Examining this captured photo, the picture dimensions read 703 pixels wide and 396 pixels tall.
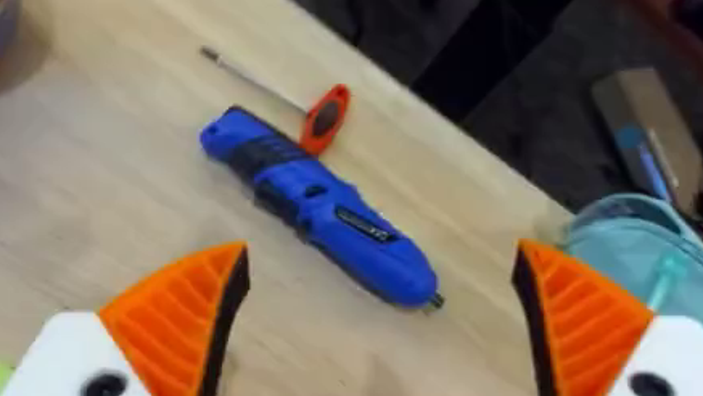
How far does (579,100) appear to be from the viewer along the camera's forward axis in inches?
69.87

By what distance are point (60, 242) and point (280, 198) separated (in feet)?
0.37

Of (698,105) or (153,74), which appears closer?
(153,74)

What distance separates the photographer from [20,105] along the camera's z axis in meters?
0.29

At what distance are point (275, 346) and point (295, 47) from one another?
190 millimetres

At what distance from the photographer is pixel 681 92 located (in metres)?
2.08

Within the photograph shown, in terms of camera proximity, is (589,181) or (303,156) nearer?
(303,156)

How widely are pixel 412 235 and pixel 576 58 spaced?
1.59 metres

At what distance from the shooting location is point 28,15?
0.30 m

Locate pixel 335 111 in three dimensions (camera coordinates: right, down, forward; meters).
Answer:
(-0.010, -0.053, 0.363)

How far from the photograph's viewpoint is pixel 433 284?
0.37 m

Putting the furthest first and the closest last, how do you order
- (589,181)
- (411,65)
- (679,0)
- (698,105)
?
(698,105) → (589,181) → (411,65) → (679,0)

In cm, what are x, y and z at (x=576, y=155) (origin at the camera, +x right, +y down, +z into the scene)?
(66.3, -12.5, 172.5)

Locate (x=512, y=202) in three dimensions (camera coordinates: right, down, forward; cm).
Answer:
(13.4, 0.3, 48.8)

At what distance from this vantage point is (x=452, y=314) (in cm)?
43.8

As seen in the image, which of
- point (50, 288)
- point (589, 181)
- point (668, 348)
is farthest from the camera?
point (589, 181)

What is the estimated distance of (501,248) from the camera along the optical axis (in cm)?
47.5

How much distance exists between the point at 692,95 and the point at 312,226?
220.7 cm

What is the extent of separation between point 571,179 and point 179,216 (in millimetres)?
1556

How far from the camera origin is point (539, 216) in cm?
50.6

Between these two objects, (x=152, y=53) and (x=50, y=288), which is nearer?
(x=50, y=288)

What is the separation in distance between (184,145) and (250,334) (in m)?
0.12

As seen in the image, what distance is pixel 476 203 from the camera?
464 millimetres
